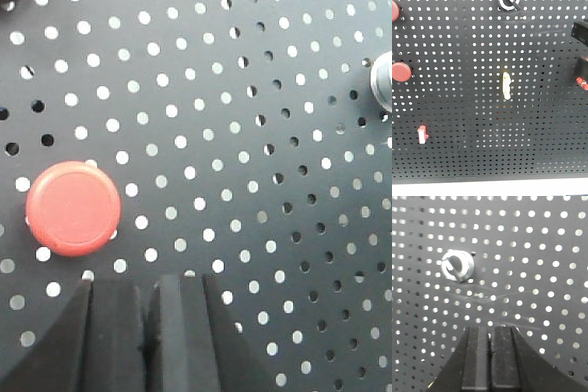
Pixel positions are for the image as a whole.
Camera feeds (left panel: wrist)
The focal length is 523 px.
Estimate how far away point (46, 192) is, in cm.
20.7
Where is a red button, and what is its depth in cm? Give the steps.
Location: (73, 208)
Opposite edges: (25, 208), (120, 208)
Apparent size = 120 − 25 = 95 px
Real size ≈ 3.9 cm
Depth = focal length × real size / apparent size = 523 × 3.9 / 95 = 21.5 cm
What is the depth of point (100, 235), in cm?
21.6
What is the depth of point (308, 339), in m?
0.276
